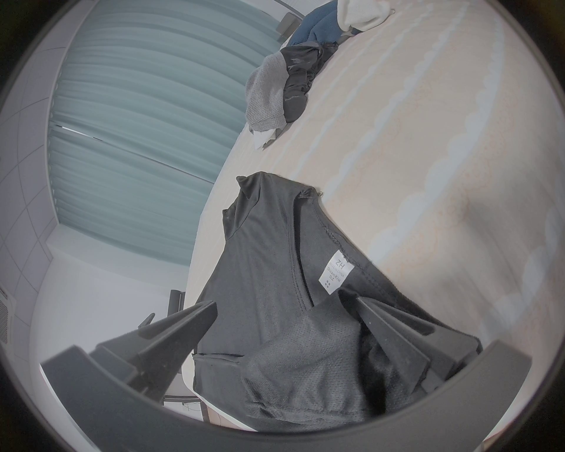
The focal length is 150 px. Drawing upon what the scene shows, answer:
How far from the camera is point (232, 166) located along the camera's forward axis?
2.233 feet

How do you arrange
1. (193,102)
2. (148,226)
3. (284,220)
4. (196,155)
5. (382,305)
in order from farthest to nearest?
(148,226)
(196,155)
(193,102)
(284,220)
(382,305)

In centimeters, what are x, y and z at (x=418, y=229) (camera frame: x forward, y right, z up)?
(7.2, 8.1, -0.2)

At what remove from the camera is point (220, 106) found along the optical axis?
1086 mm

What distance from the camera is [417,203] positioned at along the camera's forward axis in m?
0.07

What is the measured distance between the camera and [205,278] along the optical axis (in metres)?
0.47

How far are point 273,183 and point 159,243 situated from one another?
2.51 metres

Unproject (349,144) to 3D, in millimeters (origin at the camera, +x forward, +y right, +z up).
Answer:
(137, 68, 83)

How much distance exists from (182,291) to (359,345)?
268.7cm

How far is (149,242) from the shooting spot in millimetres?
1804

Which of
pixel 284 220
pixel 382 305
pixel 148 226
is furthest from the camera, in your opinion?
pixel 148 226

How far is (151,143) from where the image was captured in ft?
3.54

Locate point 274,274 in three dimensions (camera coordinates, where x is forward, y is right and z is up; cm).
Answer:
(16.9, -0.8, -5.5)

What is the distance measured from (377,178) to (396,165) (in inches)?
0.70

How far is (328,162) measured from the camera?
0.510 feet

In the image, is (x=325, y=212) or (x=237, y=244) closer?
(x=325, y=212)

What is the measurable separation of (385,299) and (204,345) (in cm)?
43.2

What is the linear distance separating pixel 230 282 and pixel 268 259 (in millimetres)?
128

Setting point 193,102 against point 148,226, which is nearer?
point 193,102

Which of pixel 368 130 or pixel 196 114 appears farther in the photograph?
pixel 196 114

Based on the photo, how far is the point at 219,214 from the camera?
0.56 m

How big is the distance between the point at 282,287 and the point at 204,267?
48.8 centimetres

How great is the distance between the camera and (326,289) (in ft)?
0.37
